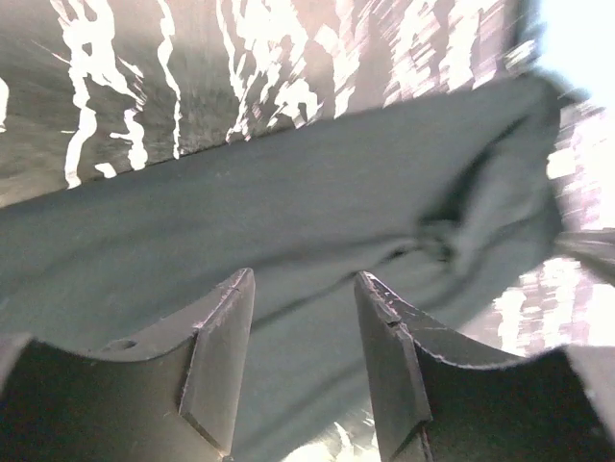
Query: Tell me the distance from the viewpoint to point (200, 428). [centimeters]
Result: 8.0 cm
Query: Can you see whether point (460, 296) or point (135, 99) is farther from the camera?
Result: point (460, 296)
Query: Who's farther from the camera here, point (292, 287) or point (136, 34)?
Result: point (292, 287)
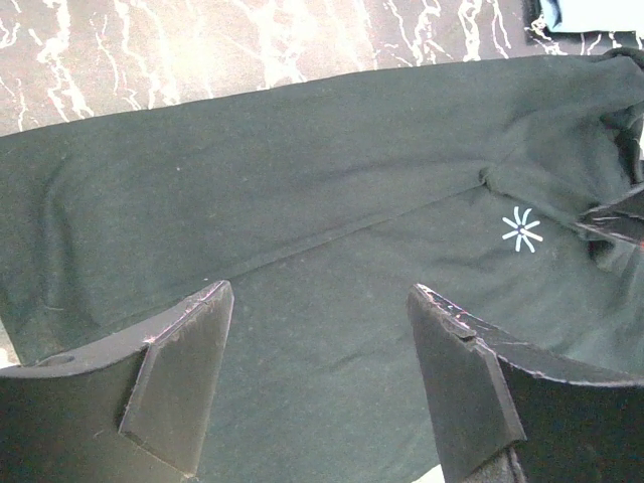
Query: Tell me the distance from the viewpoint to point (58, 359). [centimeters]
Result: 7.6 cm
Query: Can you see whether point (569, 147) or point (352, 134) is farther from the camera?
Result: point (569, 147)
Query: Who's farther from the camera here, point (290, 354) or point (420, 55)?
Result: point (420, 55)
